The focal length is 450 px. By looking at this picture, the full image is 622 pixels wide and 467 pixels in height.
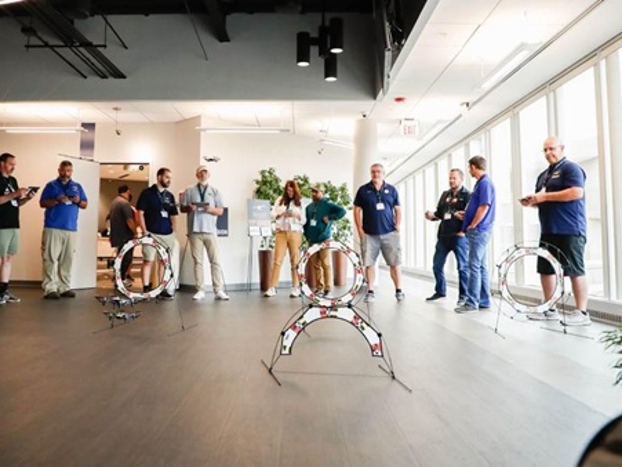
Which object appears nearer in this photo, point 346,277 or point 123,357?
point 123,357

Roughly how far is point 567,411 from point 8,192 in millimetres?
6202

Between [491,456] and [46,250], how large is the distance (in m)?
6.19

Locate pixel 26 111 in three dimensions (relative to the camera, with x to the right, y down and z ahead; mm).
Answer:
(-5013, -2153, 7694)

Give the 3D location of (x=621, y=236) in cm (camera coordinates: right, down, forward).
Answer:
(333, 4, 502)

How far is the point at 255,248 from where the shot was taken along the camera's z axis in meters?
8.23

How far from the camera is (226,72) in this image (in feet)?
24.2

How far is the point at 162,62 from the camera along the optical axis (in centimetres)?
737

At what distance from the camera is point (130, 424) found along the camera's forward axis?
1.72m

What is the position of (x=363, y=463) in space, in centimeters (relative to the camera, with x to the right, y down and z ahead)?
(17, 74, 146)

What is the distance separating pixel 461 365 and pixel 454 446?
1248mm

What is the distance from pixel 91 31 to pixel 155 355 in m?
6.81

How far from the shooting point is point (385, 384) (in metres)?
2.35

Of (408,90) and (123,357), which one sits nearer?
(123,357)

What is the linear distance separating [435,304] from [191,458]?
4.68m

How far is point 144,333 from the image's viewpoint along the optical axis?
3591mm

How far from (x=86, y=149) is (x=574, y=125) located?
8025mm

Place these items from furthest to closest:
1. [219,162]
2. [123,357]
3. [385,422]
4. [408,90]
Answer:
[219,162] > [408,90] > [123,357] > [385,422]

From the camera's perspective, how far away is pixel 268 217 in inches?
306

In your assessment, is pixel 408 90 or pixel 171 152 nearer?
pixel 408 90

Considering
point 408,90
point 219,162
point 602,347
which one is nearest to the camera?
point 602,347

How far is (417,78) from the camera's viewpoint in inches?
247

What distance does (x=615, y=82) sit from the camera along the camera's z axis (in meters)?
5.12
